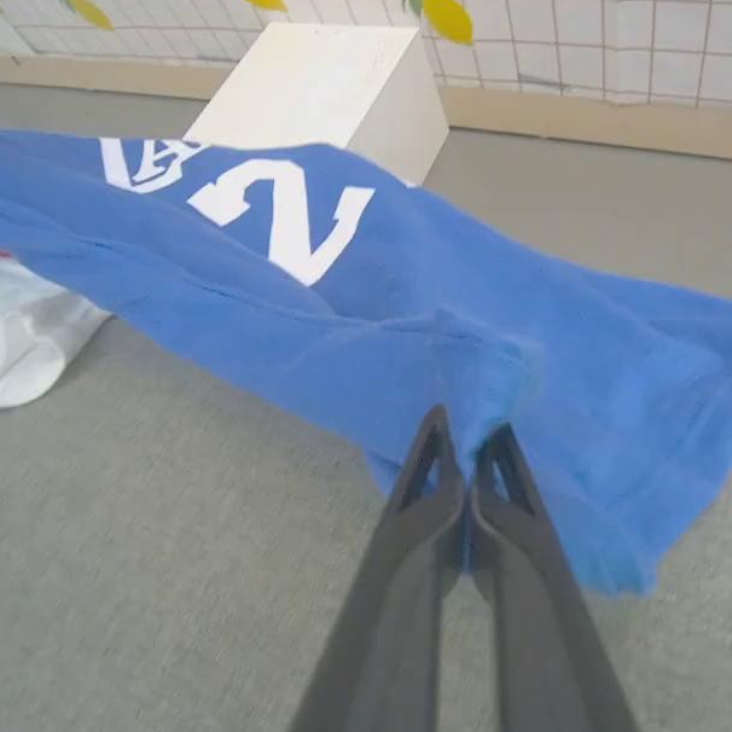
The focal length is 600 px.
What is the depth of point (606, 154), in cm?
71.8
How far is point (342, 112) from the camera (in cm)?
63.8
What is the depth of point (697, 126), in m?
0.644
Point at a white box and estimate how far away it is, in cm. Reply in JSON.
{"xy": [329, 85], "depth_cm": 67.0}
